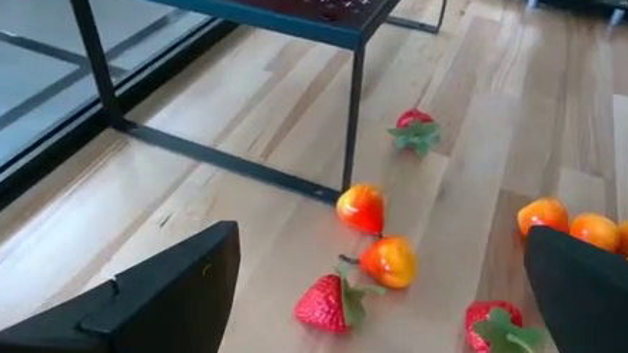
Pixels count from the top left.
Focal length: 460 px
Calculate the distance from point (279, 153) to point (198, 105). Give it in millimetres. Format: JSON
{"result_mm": 102}

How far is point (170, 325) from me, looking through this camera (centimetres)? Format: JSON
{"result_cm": 7.6}

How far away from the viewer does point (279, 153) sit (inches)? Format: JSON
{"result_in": 15.1}

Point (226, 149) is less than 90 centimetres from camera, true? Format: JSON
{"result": true}

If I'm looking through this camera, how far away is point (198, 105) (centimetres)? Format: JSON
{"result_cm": 43.0}

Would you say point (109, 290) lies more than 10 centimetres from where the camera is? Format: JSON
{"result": false}

